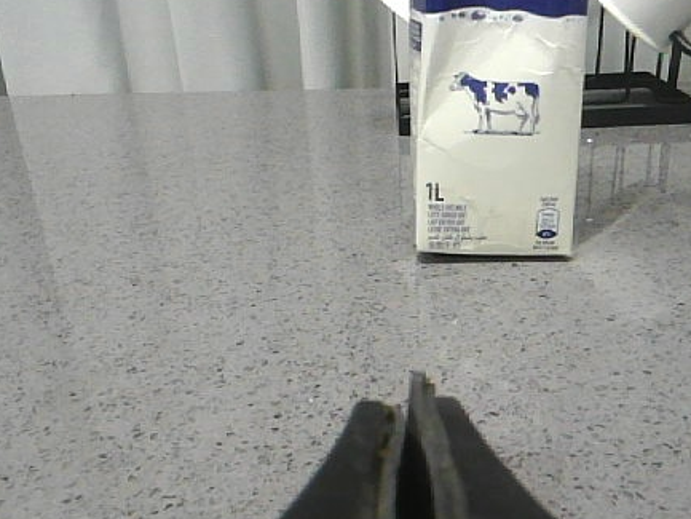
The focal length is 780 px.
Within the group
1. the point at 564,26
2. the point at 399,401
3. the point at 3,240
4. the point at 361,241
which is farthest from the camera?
the point at 3,240

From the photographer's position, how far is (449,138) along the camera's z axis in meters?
0.34

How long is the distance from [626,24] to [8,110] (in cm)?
53.6

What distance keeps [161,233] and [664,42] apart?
0.37m

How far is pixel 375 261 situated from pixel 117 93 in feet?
1.64

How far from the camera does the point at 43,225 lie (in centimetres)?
45.4

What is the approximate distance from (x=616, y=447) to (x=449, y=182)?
0.501 feet

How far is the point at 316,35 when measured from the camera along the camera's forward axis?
0.74 m

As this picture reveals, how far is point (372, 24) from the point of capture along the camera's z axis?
0.75 m

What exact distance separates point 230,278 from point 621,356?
0.595ft

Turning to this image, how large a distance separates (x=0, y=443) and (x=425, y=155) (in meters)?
0.20

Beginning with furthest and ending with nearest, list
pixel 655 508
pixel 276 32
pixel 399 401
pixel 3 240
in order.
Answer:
pixel 276 32
pixel 3 240
pixel 399 401
pixel 655 508

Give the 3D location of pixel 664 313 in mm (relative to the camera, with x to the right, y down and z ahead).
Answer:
(130, 22, 311)

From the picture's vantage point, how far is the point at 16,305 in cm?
36.0

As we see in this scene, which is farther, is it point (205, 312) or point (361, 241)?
point (361, 241)

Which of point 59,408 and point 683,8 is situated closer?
point 59,408

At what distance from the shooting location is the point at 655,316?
1.013 ft

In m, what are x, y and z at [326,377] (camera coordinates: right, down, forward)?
(-0.007, 0.043, 0.287)

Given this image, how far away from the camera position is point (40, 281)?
0.39m

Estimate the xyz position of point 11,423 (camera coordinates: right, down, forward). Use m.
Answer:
(-0.112, 0.056, 0.275)

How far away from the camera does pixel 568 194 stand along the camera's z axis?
34.8cm

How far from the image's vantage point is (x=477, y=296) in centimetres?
33.7

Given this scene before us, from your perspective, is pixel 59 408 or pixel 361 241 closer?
pixel 59 408
